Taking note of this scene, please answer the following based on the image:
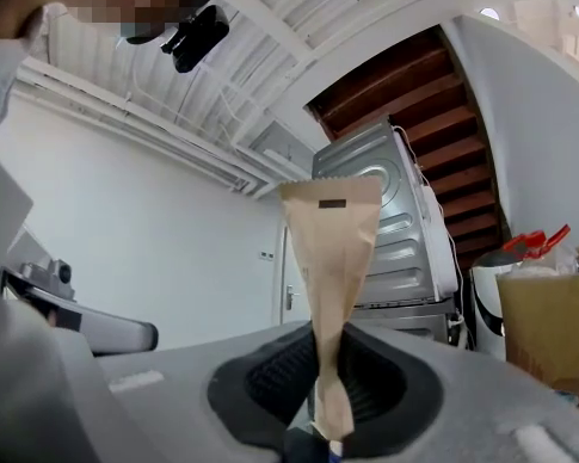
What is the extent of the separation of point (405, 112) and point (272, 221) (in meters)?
2.053

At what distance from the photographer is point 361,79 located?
1.176 metres

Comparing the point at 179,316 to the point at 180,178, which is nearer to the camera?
the point at 179,316

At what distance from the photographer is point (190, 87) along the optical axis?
4.564 ft

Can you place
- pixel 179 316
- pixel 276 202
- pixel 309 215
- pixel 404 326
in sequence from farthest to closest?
pixel 276 202
pixel 179 316
pixel 404 326
pixel 309 215

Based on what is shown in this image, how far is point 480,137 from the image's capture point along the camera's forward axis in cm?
87.1

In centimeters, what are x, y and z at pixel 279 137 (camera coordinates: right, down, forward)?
(-13.3, -103.5, 189.7)

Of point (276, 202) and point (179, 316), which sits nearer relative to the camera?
point (179, 316)

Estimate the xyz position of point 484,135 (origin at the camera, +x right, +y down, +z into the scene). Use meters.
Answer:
(1.495, -0.792, 0.813)

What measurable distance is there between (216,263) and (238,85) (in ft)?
5.844

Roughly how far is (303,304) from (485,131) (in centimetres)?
283.3

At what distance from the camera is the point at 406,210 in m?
0.516

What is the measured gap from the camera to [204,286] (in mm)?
1830

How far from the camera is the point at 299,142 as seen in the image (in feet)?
6.319

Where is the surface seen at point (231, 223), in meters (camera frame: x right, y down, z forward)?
(-0.712, -0.093, 2.208)

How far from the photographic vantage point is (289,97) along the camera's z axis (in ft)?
4.208

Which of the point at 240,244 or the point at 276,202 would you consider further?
the point at 276,202

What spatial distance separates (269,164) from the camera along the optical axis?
1929mm

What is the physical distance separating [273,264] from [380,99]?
219.2 centimetres

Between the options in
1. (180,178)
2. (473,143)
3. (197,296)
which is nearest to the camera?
(473,143)

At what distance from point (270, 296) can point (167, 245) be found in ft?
4.285

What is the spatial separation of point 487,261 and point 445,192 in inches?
35.63

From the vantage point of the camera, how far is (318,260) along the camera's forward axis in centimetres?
8.5
